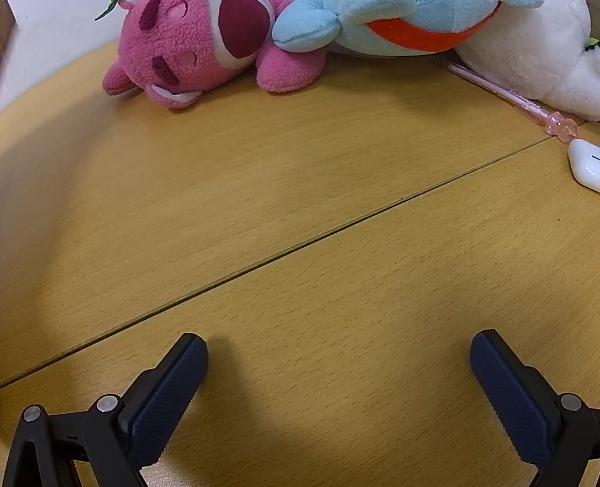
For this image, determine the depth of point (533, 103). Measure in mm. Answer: The depth of point (533, 103) is 190 millimeters.
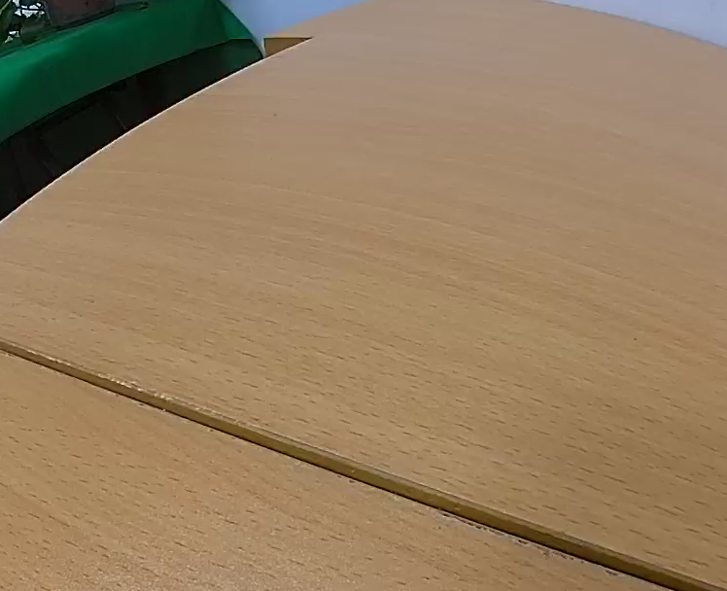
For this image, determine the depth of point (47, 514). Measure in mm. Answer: The depth of point (47, 514) is 129 millimeters.
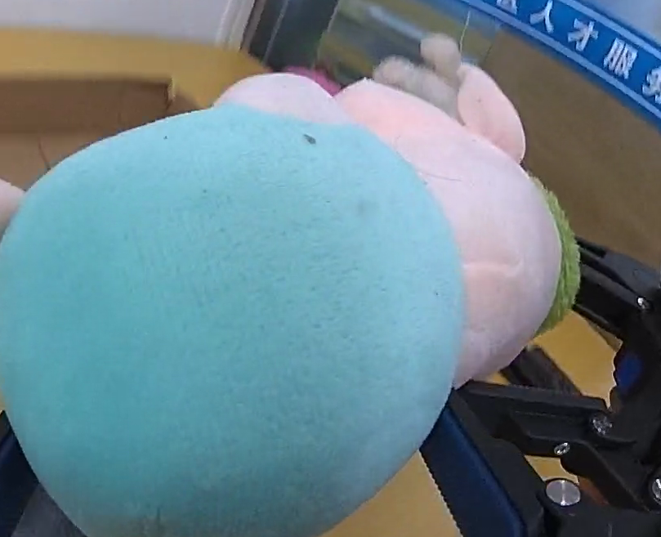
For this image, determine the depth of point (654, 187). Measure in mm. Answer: The depth of point (654, 187) is 667 millimeters.
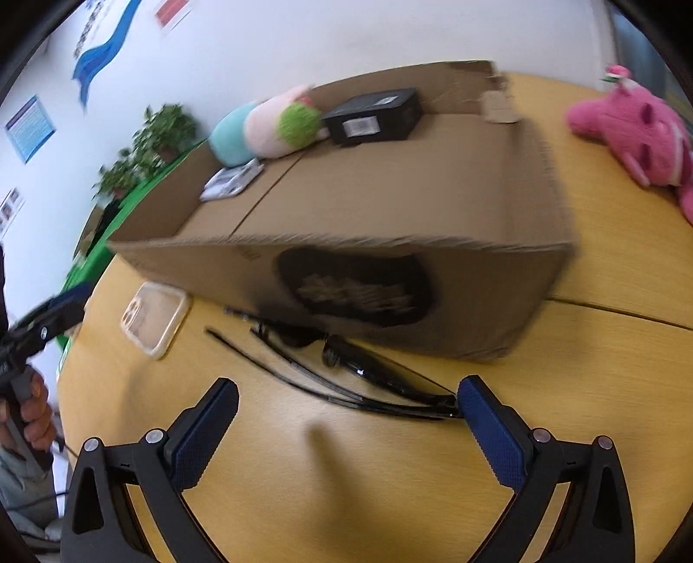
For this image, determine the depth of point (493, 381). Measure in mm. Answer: The depth of point (493, 381) is 115 millimeters.
